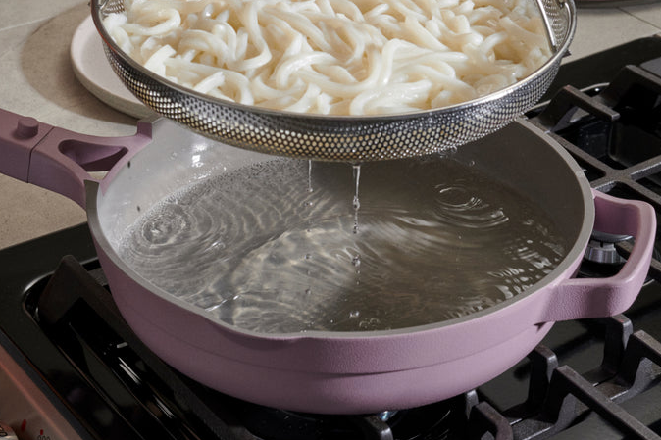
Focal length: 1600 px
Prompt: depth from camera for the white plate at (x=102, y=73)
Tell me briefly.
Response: The distance between the lens and the white plate at (x=102, y=73) is 1.110 meters.

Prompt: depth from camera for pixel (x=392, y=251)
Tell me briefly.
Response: The distance between the lens and pixel (x=392, y=251) is 0.858 meters.

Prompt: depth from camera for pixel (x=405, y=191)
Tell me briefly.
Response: The distance between the lens and pixel (x=405, y=191) is 0.909 meters.

